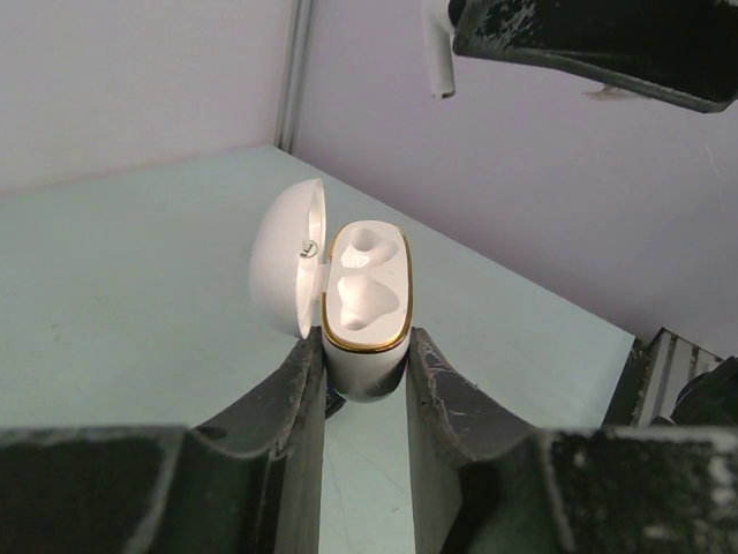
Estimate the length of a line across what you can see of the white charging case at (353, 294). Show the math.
Real span ~ 5.0 cm
Endpoints: (269, 210), (406, 347)
Apparent span = sqrt((406 - 269)**2 + (347 - 210)**2) = 194 px
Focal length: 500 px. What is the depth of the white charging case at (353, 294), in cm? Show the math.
Depth = focal length * real span / apparent span = 500 * 5.0 / 194 = 12.9 cm
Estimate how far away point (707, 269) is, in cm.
65.3
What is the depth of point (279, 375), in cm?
10.6
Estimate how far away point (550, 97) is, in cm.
68.3
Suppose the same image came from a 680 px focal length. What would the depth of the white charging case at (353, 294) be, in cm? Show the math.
Depth = focal length * real span / apparent span = 680 * 5.0 / 194 = 17.5 cm
